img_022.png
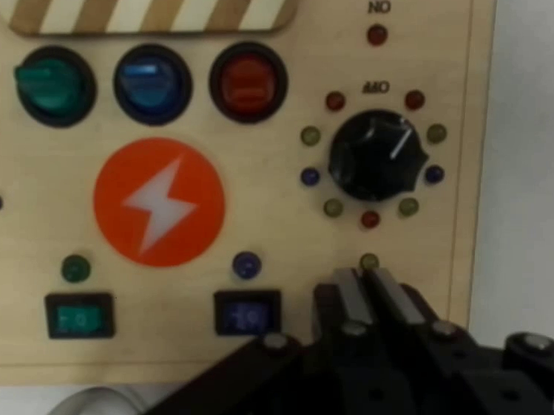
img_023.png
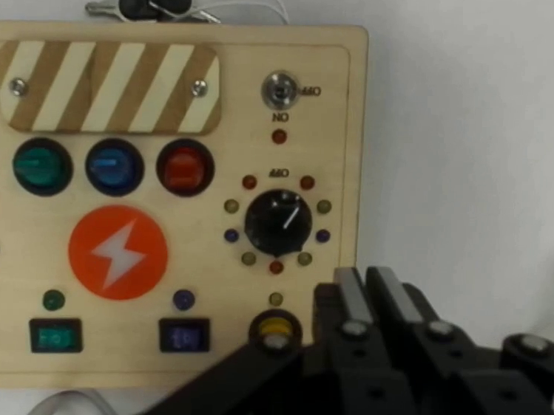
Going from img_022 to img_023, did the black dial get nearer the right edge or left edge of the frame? Left edge.
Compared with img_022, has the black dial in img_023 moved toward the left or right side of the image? Left.
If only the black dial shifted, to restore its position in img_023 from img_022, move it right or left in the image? Left.
